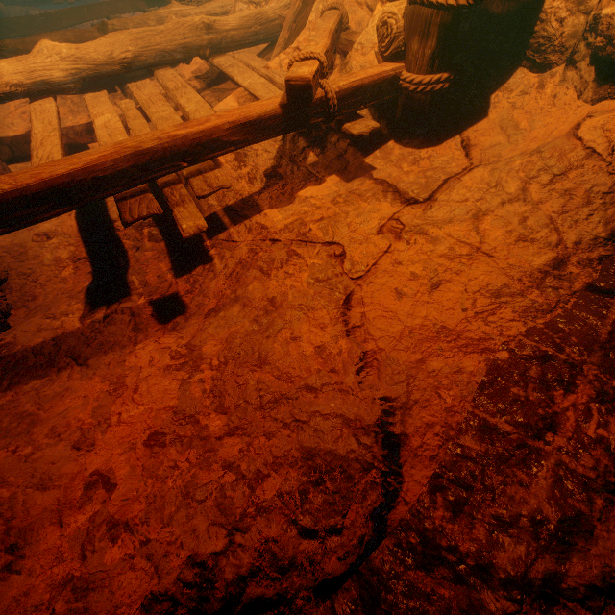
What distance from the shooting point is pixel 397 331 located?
167 centimetres

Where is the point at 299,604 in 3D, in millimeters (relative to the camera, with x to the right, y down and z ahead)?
(-27, 981, 1015)

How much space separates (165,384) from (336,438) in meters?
0.94

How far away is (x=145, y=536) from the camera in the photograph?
1.03 m

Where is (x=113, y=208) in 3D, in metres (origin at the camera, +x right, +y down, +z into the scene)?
(-1.93, -0.99, 3.06)

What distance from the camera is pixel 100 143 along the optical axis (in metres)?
2.66

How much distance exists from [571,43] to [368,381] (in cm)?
275

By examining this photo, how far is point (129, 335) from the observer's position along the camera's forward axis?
6.60 ft

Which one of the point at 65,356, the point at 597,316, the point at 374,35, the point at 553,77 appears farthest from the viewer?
the point at 374,35

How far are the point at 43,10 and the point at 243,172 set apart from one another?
9.56 meters

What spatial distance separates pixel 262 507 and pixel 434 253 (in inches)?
64.5

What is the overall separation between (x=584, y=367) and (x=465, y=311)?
1.76ft

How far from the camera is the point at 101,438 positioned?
4.32 ft

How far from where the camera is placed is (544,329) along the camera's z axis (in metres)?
1.53

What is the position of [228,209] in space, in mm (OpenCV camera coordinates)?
(-725, -891, 2811)

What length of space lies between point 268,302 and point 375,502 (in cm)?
127

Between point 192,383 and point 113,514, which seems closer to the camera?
point 113,514

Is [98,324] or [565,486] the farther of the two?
[98,324]

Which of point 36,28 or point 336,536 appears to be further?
point 36,28

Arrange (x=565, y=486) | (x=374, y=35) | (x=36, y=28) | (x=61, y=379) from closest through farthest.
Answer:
(x=565, y=486) < (x=61, y=379) < (x=374, y=35) < (x=36, y=28)

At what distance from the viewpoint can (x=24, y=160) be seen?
3719 millimetres

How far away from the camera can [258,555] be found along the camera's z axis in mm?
1026

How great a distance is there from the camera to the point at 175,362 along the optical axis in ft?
5.72
